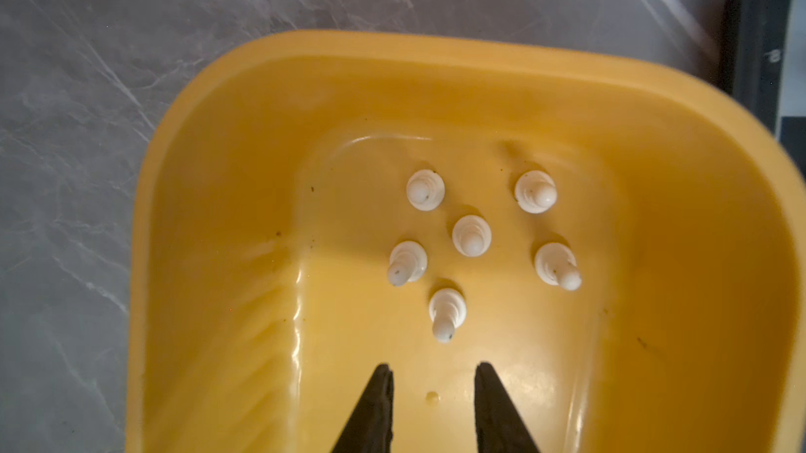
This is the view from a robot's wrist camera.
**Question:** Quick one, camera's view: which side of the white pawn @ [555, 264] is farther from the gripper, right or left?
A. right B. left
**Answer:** A

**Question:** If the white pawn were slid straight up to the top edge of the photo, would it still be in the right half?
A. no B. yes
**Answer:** B

